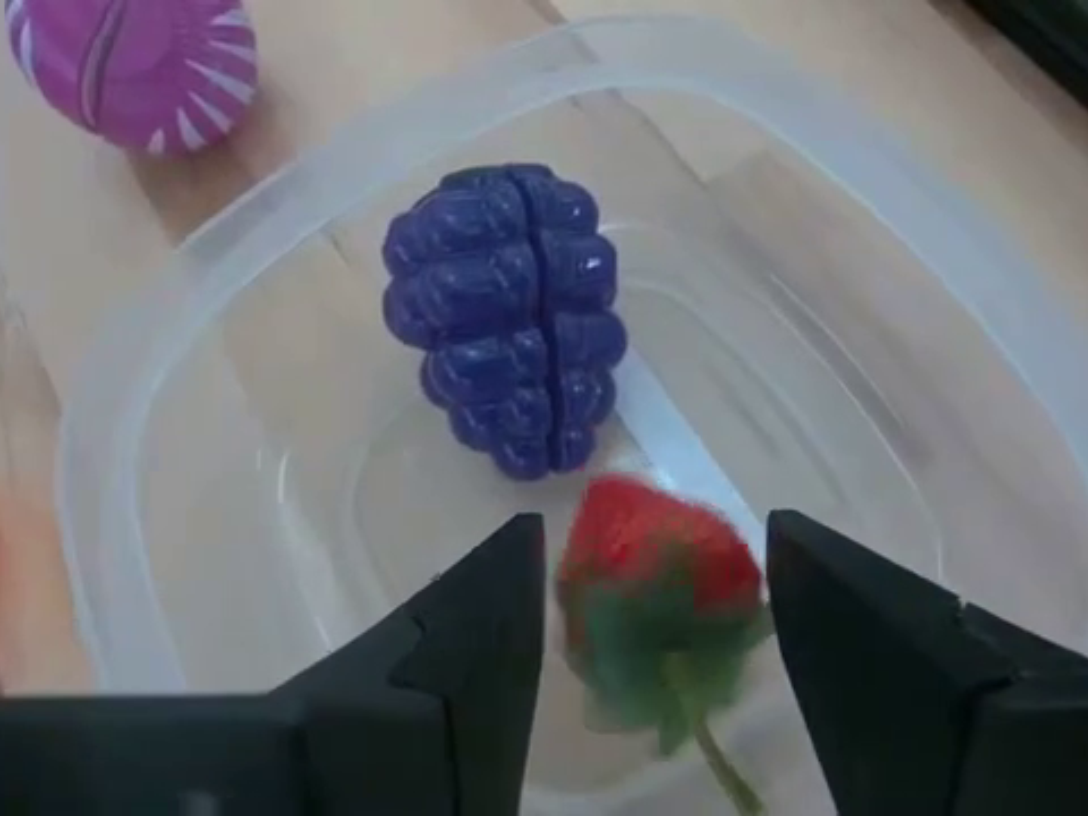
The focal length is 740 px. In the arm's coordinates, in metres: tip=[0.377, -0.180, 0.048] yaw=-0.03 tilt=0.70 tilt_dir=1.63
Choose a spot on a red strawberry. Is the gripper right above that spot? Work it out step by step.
Red strawberry: pixel (640, 595)
Going straight down, the gripper lands at: (659, 538)
Error right in the picture ≈ -0.003 m
Error up in the picture ≈ -0.009 m
Picture right, in the arm's axes = (cos(yaw), sin(yaw)) = (cos(-0.03), sin(-0.03)) = (1.000, -0.030)
Picture up, in the arm's axes = (-sin(yaw), cos(yaw)) = (0.030, 1.000)
Move = error right × picture right + error up × picture up = -0.003 × (1.000, -0.030) + (-0.009) × (0.030, 1.000) = (-0.003, -0.009) m
Target = tip + move = (0.377, -0.180) + (-0.003, -0.009) = (0.374, -0.189) m
Distance to move = √((-0.003)² + (-0.009)²) = 0.009 m
Lined up (within 0.02 m)? 0.009 < 0.02, so yes
